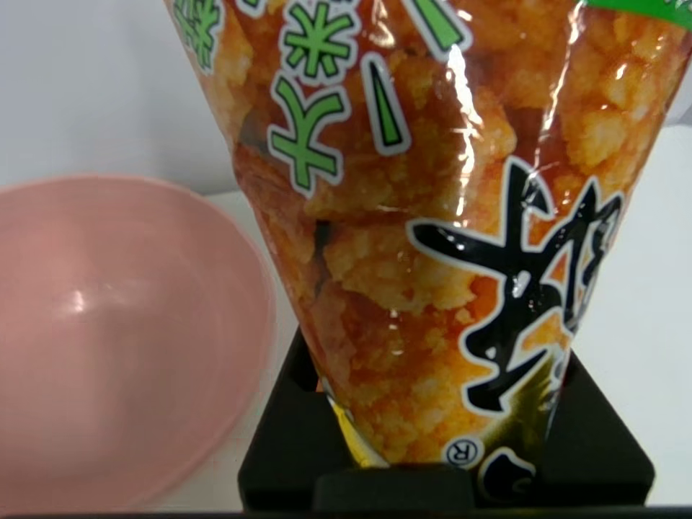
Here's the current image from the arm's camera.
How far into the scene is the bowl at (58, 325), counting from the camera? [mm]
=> Approximately 248 mm.
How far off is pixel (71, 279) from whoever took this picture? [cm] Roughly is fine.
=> Depth: 25 cm.
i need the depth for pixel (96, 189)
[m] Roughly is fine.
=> 0.25 m.
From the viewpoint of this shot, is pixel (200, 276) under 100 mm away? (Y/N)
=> N
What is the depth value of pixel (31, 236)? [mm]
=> Close to 239 mm.
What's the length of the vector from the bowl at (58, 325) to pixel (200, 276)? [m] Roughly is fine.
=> They're about 0.08 m apart.
